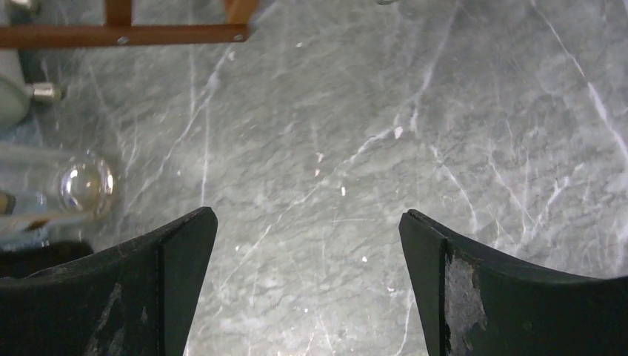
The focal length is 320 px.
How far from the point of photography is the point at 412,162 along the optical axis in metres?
0.293

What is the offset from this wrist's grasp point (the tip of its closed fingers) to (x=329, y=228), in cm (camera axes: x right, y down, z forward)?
(1.6, 3.1, 16.3)

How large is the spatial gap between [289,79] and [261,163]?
0.296 ft

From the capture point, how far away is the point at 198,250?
0.427 feet

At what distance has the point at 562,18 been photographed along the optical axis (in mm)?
264

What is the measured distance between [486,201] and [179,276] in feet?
0.834

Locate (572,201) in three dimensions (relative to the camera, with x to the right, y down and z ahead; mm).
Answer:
(206, 20, 260)

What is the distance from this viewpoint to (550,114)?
0.265 m

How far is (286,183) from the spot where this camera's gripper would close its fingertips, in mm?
179

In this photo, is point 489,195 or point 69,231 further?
point 69,231

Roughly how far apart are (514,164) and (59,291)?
30.3cm

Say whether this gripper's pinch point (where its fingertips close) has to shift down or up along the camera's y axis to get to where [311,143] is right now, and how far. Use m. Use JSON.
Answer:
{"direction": "up", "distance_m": 0.051}

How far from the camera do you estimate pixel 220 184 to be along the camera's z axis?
34.5cm

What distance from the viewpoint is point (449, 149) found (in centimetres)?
28.5

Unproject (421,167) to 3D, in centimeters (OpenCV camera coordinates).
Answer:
(9.2, -0.8, 29.1)

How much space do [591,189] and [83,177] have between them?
0.526 metres

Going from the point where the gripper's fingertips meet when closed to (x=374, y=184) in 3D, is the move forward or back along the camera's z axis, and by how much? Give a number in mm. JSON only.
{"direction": "forward", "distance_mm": 153}

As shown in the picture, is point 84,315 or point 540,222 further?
point 540,222

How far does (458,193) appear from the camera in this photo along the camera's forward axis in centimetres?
28.3

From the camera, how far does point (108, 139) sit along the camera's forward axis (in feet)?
1.266

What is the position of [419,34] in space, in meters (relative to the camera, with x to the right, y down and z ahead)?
(0.092, -0.130, 0.293)

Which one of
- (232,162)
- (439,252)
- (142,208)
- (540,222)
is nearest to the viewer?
(439,252)

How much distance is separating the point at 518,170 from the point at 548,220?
0.155 feet

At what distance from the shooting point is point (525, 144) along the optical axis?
27.0 centimetres

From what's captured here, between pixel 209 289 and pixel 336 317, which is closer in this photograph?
pixel 336 317

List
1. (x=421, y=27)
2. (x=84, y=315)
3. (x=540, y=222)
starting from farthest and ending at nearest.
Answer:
(x=421, y=27)
(x=540, y=222)
(x=84, y=315)

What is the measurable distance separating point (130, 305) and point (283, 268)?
0.812 feet
